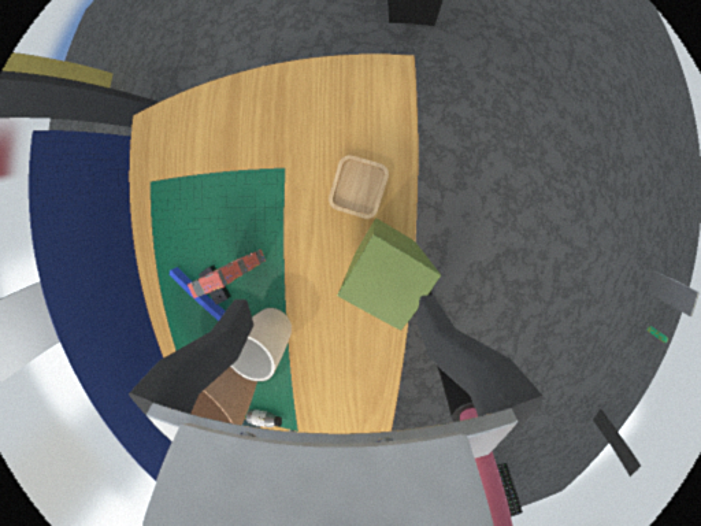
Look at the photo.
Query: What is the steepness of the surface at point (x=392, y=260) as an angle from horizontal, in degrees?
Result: 0
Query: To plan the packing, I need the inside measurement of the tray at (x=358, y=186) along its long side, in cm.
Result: 8.0
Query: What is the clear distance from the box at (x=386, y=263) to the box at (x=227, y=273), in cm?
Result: 17.3
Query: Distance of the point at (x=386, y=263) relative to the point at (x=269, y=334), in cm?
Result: 26.4
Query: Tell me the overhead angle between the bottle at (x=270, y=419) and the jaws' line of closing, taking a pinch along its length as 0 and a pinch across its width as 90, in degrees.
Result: 2
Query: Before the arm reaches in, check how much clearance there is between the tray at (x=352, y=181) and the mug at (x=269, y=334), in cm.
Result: 23.1
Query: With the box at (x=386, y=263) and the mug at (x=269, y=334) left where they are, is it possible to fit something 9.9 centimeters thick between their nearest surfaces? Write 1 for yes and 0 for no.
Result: 1
